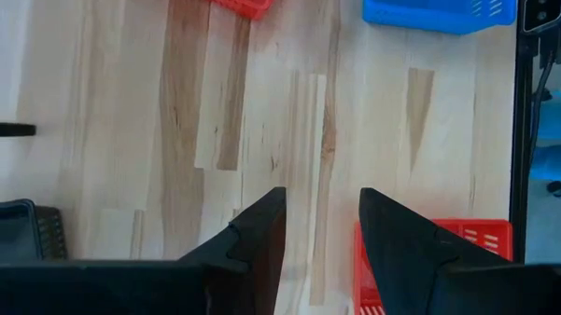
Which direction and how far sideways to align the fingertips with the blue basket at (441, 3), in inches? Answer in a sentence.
The left-right offset of the blue basket at (441, 3) with respect to the end effector is 6.1 in right.
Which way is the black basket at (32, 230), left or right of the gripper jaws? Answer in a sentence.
In this image, the black basket at (32, 230) sits on the gripper's left.
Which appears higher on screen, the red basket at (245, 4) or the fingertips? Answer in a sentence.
In the shot, the red basket at (245, 4) appears higher than the fingertips.
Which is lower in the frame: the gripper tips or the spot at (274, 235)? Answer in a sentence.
The spot at (274, 235) is lower in the frame.
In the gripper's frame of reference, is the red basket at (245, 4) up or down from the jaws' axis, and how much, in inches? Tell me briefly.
Move 3.5 in up.
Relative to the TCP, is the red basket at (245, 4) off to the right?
No
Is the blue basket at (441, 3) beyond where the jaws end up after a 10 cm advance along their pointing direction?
Yes
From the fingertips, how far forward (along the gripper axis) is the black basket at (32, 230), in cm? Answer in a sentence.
Looking down the gripper's axis, the fingertips are behind the black basket at (32, 230) by 11.3 cm.
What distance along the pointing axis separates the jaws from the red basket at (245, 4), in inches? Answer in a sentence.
The forward offset of the red basket at (245, 4) from the gripper's fingertips along the tool axis is 8.7 in.
